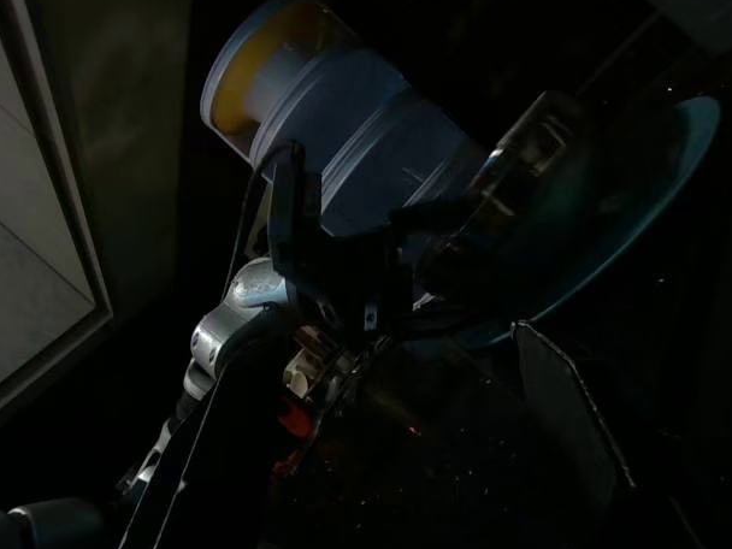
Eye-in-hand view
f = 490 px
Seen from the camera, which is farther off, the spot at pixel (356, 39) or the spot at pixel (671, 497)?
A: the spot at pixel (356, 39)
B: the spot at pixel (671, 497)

A

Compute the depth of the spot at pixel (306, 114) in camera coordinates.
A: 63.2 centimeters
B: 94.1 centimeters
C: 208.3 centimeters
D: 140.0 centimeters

A

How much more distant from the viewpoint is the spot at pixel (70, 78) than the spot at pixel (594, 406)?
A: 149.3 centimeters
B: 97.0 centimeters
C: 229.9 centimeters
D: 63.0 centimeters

D

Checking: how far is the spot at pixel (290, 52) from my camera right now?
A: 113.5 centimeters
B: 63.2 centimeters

B

